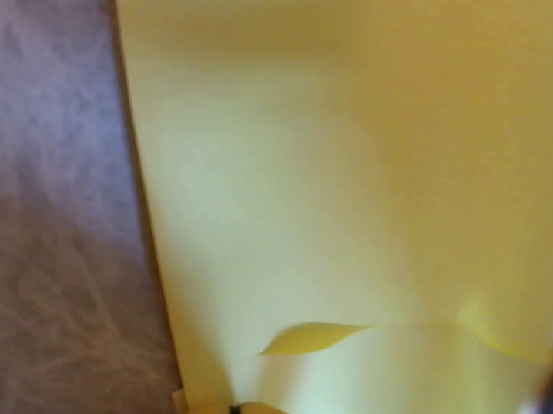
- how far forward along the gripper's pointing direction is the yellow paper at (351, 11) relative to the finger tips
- 31mm
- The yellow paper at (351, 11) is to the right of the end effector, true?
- yes
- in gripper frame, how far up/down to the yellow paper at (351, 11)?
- 65mm up
